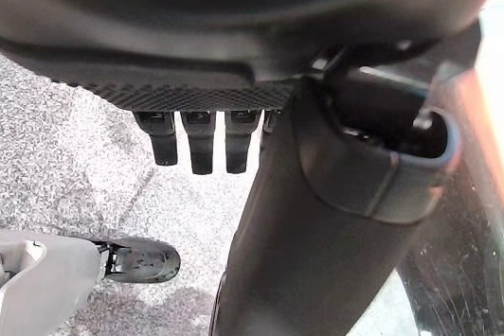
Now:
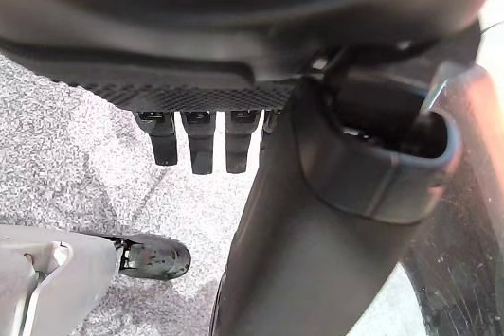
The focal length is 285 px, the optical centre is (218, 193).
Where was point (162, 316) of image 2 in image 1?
[152, 321]
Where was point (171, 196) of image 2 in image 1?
[158, 198]
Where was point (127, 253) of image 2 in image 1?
[114, 257]
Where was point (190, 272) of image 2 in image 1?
[180, 274]
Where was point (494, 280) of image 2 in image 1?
[482, 272]
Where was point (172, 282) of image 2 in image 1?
[162, 286]
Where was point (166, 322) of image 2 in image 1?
[156, 326]
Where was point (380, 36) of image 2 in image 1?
on the gripper
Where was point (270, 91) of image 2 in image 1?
on the gripper
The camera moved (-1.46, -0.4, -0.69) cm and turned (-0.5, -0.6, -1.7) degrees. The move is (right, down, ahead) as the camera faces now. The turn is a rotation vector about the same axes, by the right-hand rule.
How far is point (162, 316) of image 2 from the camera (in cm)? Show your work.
Same point in image 1: (152, 321)
Lens distortion: small
Corrected for the turn = (152, 321) rotated by (0.5, 0.6, 1.7) degrees = (152, 316)
Shift in x = 152 - 162 = -10 px
Pixels from centre = 152 - 218 = -66 px
Depth = (focal length × move right - pixels from centre × move ahead) / shift = (285 × (-1.46) - (-66) × (-0.69)) / (-10) = (-416.1 - 45.54) / (-10) = -461.64 / (-10) = 46.2 cm
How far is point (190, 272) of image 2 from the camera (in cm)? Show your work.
Same point in image 1: (180, 274)
Lens distortion: small
Corrected for the turn = (180, 274) rotated by (0.5, 0.6, 1.7) degrees = (181, 270)
Shift in x = 181 - 190 = -9 px, too small to triangulate
Depth ≈ 48.3 cm
